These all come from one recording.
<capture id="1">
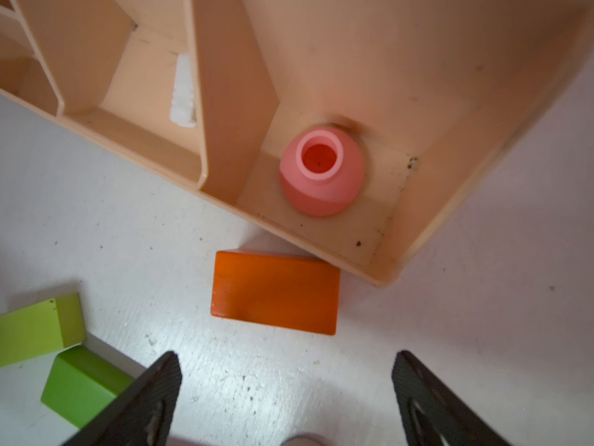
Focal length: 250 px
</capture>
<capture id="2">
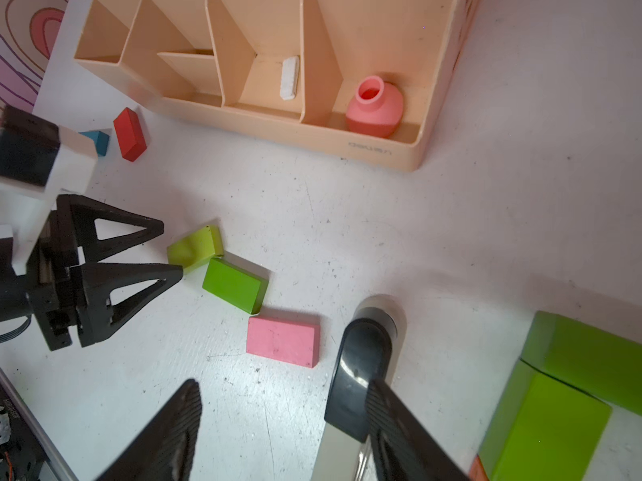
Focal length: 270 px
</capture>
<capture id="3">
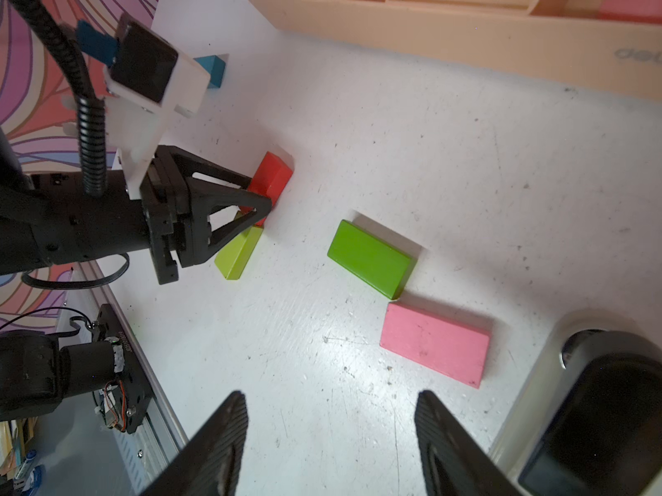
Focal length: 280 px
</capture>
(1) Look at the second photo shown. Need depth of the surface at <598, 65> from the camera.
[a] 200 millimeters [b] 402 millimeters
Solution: a
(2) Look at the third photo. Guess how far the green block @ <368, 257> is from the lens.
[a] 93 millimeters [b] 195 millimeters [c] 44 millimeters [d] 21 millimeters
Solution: b
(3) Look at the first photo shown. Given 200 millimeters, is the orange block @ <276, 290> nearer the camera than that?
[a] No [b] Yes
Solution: b
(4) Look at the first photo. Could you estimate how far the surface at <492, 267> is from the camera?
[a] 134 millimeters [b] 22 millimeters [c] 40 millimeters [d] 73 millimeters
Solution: a
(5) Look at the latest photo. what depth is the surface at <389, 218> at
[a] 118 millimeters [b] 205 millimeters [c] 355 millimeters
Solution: b
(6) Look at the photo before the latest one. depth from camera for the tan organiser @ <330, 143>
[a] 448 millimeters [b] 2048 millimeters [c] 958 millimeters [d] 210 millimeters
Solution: d
